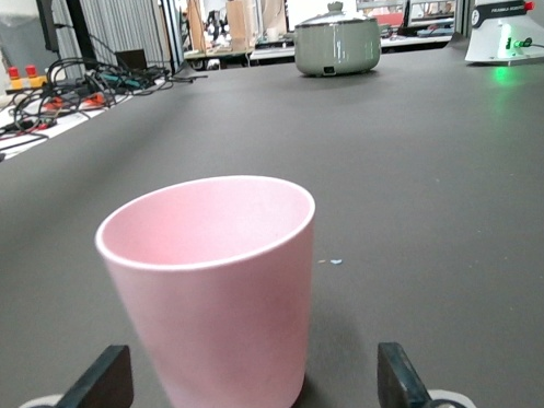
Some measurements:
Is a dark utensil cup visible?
no
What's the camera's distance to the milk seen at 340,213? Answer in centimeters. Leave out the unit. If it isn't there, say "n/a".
n/a
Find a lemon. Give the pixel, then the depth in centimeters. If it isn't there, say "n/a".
n/a
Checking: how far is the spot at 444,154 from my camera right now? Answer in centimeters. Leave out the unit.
44.5
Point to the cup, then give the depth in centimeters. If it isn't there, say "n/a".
209,306, 12.3 cm
